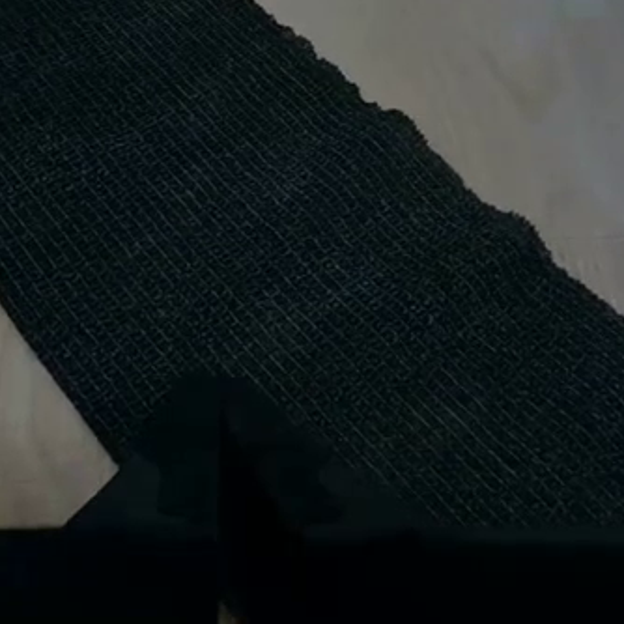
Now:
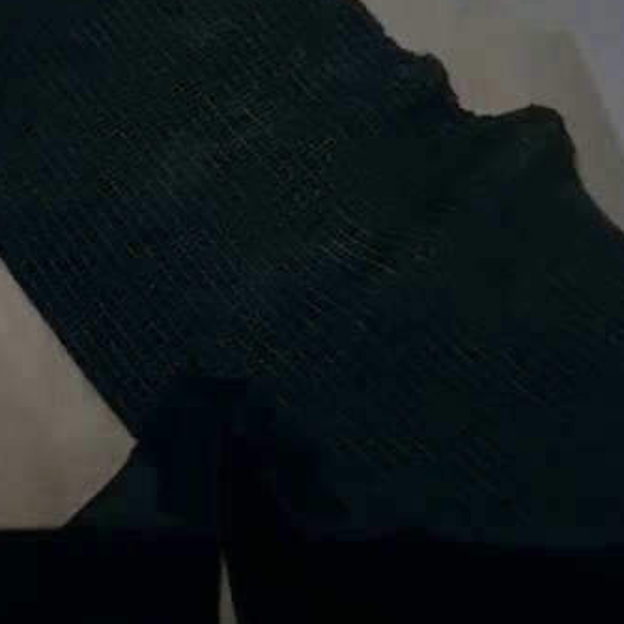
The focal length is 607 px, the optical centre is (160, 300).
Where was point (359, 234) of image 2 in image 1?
[479, 437]
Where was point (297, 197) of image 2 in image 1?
[410, 387]
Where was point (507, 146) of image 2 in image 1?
out of view
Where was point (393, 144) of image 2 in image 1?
[512, 337]
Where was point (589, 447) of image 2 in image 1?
out of view
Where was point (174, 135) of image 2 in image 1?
[278, 306]
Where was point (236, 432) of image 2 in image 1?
on the gripper
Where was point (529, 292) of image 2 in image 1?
out of view
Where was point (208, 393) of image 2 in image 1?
on the gripper
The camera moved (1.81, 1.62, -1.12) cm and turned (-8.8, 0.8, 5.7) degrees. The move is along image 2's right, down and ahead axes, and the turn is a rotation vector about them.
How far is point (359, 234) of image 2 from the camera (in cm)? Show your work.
Match in image 1: (479, 437)
Lens distortion: small
Corrected for the turn = (479, 437) rotated by (8.8, -0.8, -5.7) degrees = (470, 310)
Disparity in x = 470 - 359 = 111 px
Pixels from centre = 470 - 160 = 310 px
Depth = (focal length * move right - pixels from centre * move ahead) / disparity = (607 * 1.81 - 310 * (-1.12)) / 111 = (1098.67 - (-347.2)) / 111 = 1445.87 / 111 = 13.0 cm
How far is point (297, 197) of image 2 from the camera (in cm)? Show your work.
Match in image 1: (410, 387)
Lens distortion: small
Corrected for the turn = (410, 387) rotated by (8.8, -0.8, -5.7) degrees = (401, 269)
Disparity in x = 401 - 297 = 104 px
Pixels from centre = 401 - 160 = 241 px
Depth = (focal length * move right - pixels from centre * move ahead) / disparity = (607 * 1.81 - 241 * (-1.12)) / 104 = (1098.67 - (-269.92)) / 104 = 1368.59 / 104 = 13.2 cm
